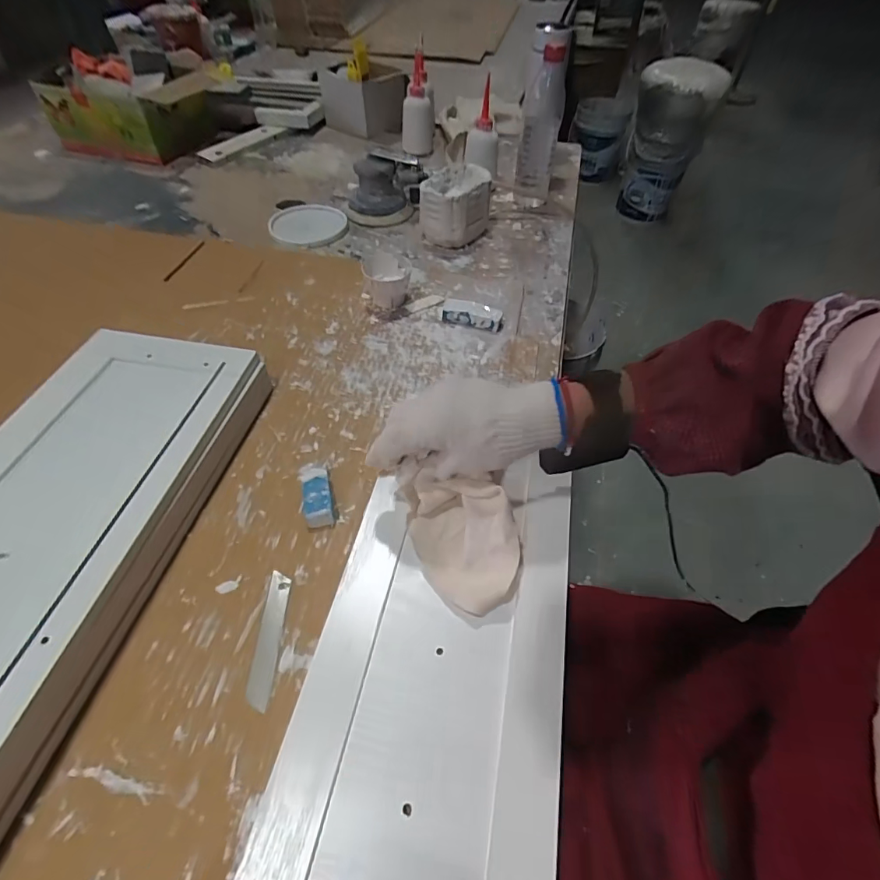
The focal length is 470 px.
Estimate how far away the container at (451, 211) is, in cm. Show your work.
Endpoints: (455, 164), (455, 248)
Physical size ≈ 13.2 cm
Size in pixels = 248 − 164 = 84 px
Distance from the camera = focal length × physical size / size in pixels = 470 × 13.2 / 84 = 73.9 cm
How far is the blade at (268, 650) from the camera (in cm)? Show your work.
Endpoints: (282, 573), (255, 710)
Physical size ≈ 10.6 cm
Size in pixels = √((282 − 255)² + (710 − 573)²) = 140 px
Distance from the camera = focal length × physical size / size in pixels = 470 × 10.6 / 140 = 35.6 cm
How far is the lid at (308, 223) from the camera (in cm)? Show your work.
Endpoints: (267, 226), (348, 226)
Physical size ≈ 13.1 cm
Size in pixels = 348 − 267 = 81 px
Distance from the camera = focal length × physical size / size in pixels = 470 × 13.1 / 81 = 76.0 cm
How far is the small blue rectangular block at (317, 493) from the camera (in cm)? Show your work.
Endpoints: (312, 465), (321, 528)
Physical size ≈ 5.8 cm
Size in pixels = √((321 − 312)² + (528 − 465)²) = 64 px
Distance from the camera = focal length × physical size / size in pixels = 470 × 5.8 / 64 = 42.6 cm
